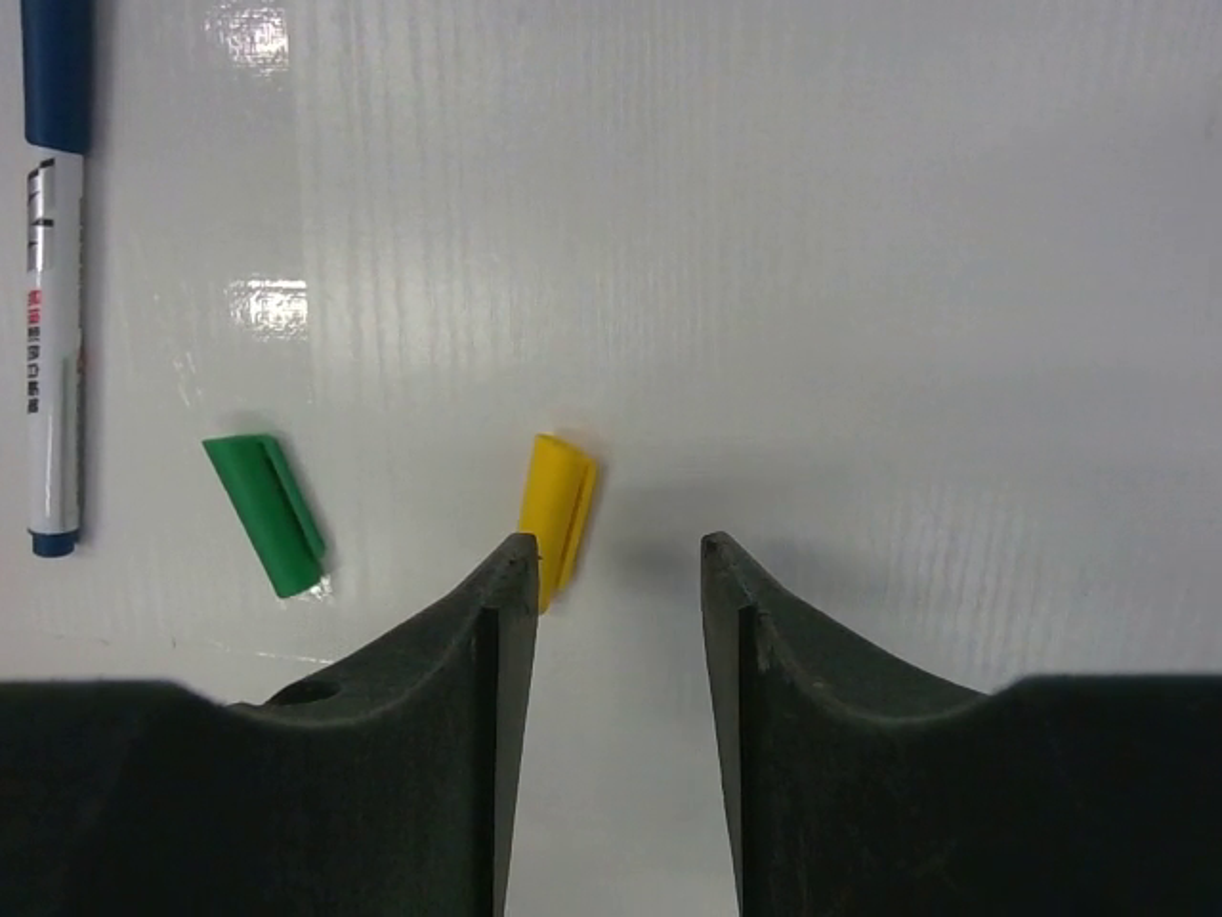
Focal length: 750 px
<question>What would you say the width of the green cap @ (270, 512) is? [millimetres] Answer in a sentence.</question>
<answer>The green cap @ (270, 512) measures 15 mm across.</answer>
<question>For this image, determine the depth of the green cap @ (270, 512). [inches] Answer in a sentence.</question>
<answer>The distance from the camera to the green cap @ (270, 512) is 7 in.</answer>
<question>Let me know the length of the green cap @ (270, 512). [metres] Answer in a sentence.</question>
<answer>Judging from the image, the green cap @ (270, 512) is about 0.04 m long.</answer>
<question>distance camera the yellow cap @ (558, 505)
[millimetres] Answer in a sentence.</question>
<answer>The yellow cap @ (558, 505) is at a depth of 164 mm.</answer>
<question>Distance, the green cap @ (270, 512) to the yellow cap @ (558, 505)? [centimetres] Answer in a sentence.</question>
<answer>The yellow cap @ (558, 505) lies at a distance from the green cap @ (270, 512) of about 7 cm.</answer>
